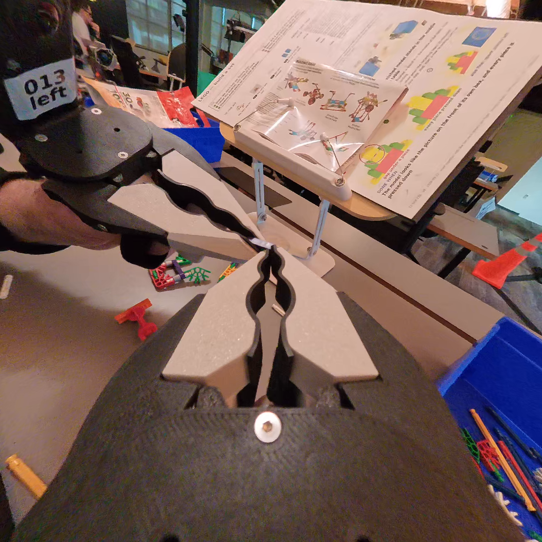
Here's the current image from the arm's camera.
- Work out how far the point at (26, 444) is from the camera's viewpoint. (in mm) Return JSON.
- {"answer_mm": 170}
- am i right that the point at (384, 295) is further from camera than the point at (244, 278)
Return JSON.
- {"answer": true}
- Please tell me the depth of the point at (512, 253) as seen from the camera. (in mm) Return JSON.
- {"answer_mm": 2342}
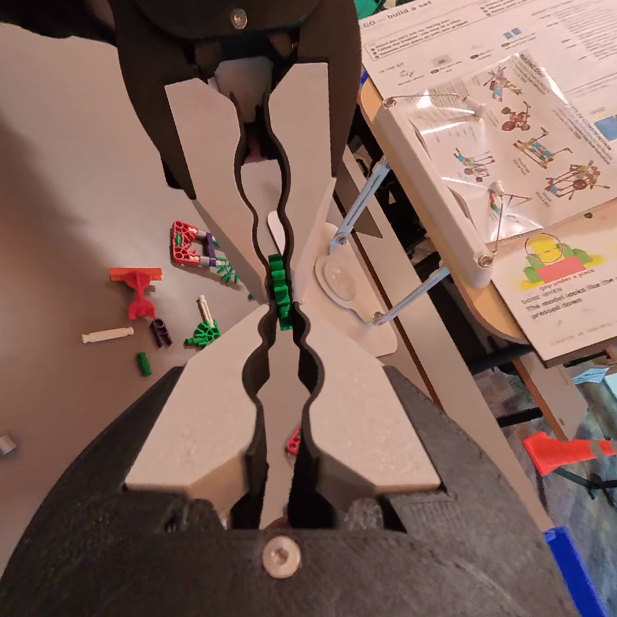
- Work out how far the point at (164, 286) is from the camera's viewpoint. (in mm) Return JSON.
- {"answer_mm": 273}
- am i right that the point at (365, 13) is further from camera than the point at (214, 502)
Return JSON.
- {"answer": true}
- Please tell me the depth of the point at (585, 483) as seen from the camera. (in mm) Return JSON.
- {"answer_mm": 3210}
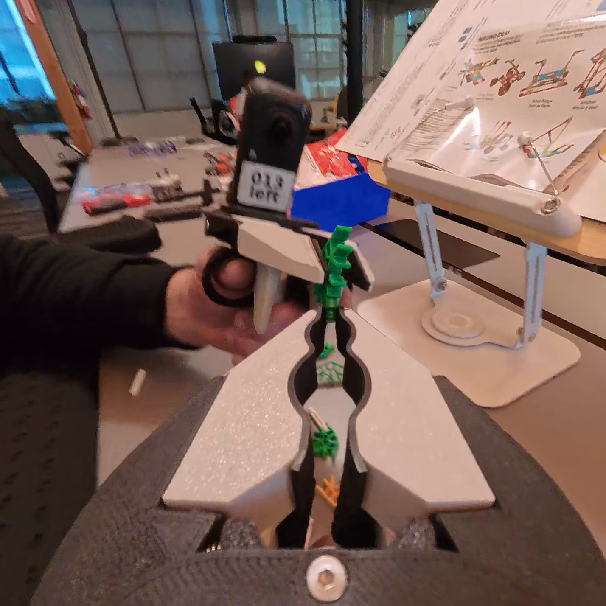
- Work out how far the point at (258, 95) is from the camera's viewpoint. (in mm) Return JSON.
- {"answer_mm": 240}
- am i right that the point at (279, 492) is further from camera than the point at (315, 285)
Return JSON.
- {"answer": false}
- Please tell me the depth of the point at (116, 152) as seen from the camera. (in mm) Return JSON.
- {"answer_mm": 2098}
